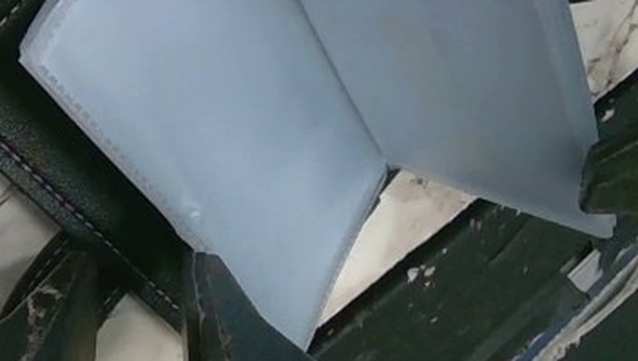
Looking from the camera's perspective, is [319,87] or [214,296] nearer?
[214,296]

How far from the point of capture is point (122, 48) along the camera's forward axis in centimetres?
13.6

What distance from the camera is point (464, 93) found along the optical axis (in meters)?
0.164

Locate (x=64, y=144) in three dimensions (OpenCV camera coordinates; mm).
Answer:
(-46, -7, 137)

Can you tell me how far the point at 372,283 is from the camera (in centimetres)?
21.5

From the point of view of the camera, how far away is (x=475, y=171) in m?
0.178

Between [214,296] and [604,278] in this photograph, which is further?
[604,278]

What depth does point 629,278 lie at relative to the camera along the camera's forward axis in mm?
299

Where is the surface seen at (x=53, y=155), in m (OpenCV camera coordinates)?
(-0.048, -0.005, 0.136)

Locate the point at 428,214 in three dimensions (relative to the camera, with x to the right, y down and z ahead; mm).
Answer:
(28, 9, 220)

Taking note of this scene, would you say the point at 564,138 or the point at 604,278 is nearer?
the point at 564,138

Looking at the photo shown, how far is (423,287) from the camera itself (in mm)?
228

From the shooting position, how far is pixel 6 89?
128mm

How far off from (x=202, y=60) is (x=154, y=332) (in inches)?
2.38

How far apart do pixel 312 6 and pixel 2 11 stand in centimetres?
6.4

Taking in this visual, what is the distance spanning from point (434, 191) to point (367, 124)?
44mm

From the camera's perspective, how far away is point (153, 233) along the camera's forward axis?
15.4 cm

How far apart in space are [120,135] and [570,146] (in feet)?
0.283

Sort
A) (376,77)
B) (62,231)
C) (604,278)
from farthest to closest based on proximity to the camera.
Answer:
(604,278)
(376,77)
(62,231)

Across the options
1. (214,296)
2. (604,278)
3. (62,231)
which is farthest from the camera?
(604,278)

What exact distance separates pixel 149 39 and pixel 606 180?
0.271 ft

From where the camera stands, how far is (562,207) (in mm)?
172

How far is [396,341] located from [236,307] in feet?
0.400
